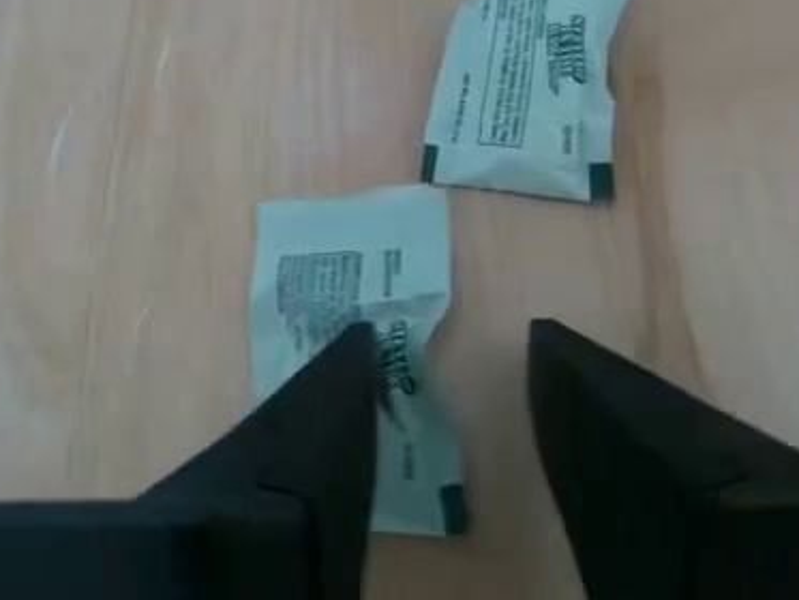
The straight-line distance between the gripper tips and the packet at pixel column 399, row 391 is 0.01 m.
